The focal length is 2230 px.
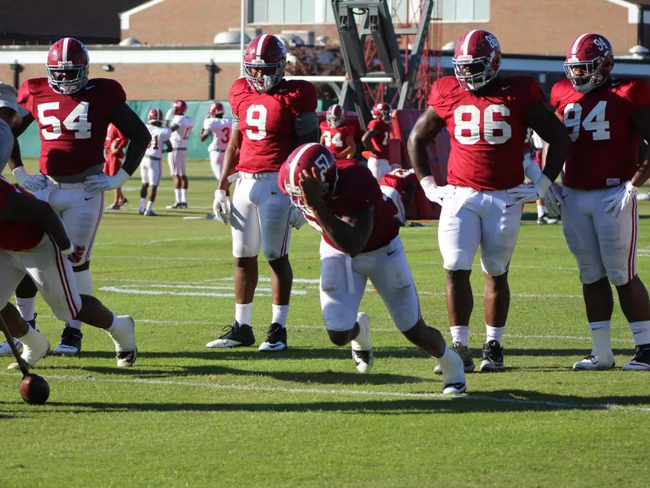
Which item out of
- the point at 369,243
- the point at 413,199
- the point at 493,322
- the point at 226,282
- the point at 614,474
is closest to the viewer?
the point at 614,474

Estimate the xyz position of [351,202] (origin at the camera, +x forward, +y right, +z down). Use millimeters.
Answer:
(11798, 138, -221)

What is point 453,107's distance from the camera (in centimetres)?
1455

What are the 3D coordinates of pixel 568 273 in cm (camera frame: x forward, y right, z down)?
(2437, 265, 33)

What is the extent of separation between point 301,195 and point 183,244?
19430 mm

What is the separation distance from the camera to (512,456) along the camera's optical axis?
10.1m

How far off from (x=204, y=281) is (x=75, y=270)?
26.0 feet

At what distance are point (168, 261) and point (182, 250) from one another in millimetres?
2363

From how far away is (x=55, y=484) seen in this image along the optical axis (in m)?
9.30

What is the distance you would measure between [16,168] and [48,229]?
11.8 feet

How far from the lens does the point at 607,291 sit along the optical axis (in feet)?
49.1

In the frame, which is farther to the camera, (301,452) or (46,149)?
(46,149)

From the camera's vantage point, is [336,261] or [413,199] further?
[413,199]

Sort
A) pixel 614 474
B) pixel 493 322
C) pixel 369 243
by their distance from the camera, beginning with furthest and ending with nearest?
pixel 493 322 → pixel 369 243 → pixel 614 474

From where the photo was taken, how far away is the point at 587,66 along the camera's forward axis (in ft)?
47.3

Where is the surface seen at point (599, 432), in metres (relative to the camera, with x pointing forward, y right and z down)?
(10.95, 1.34, 0.92)

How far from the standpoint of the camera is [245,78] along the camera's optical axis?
16919mm

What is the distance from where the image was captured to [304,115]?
53.5 feet

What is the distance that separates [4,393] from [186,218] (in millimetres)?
26716

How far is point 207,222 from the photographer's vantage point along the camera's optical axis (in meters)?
38.0

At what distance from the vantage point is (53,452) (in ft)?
33.8

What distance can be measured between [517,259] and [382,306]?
23.9ft

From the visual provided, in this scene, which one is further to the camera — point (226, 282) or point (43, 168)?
point (226, 282)
